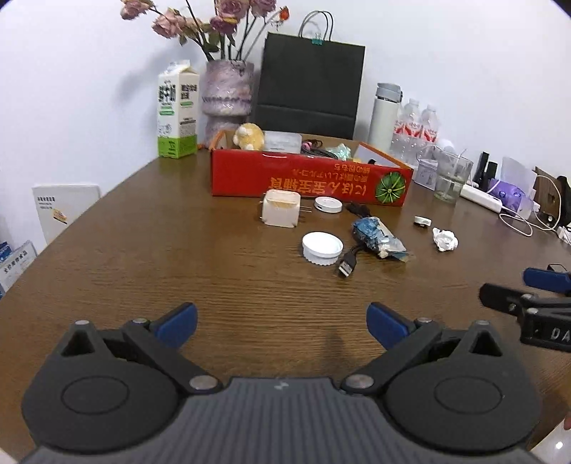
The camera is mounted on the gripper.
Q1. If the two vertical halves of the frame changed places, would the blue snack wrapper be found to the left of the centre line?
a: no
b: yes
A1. b: yes

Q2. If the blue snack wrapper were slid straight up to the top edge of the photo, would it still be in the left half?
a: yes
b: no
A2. b: no

